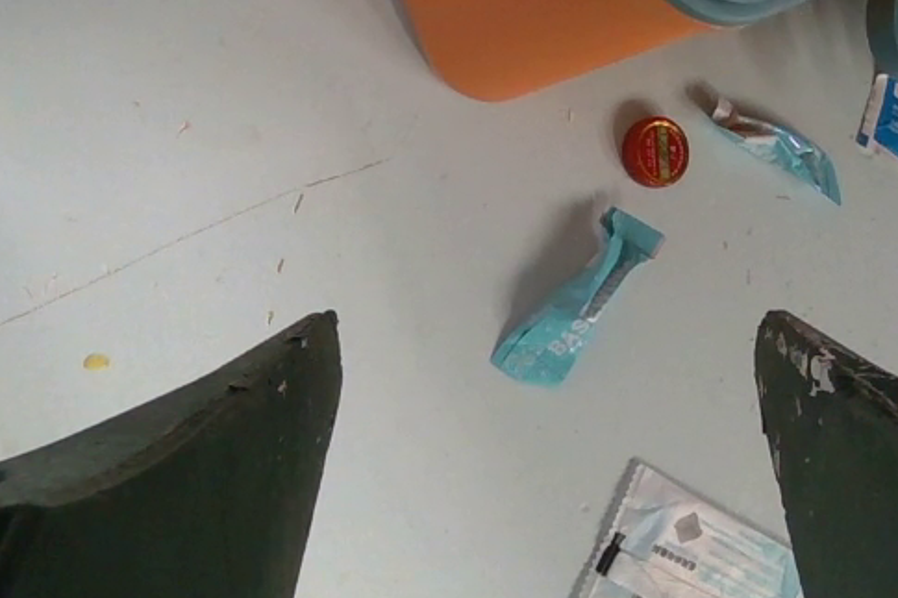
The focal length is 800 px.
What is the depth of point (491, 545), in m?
0.266
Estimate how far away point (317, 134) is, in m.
0.243
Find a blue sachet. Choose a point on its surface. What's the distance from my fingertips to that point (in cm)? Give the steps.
Where the fingertips would meet: pixel (545, 332), depth: about 14.9 cm
Blue sachet: pixel (534, 354), depth: about 27.0 cm
Ahead = object depth - fingertip depth = 27.0 - 14.9 = 12.1 cm
Right of the fingertips: about -0.5 cm
Down from the fingertips: about 2.3 cm
Total distance = sqrt(ahead^2 + right^2 + down^2) = sqrt(12.1^2 + (-0.5)^2 + 2.3^2) = 12.3 cm
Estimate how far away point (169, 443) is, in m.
0.086
